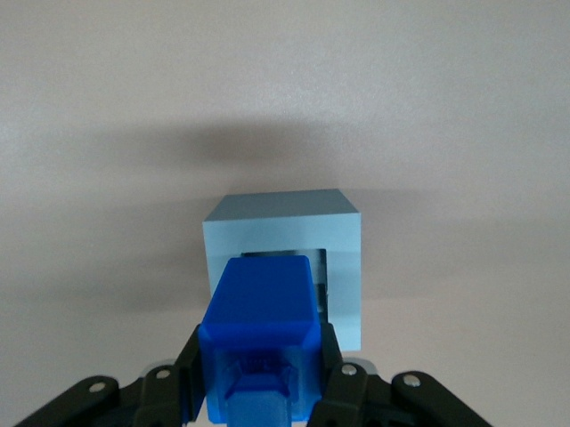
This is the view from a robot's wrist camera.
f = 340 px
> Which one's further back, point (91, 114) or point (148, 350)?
point (148, 350)
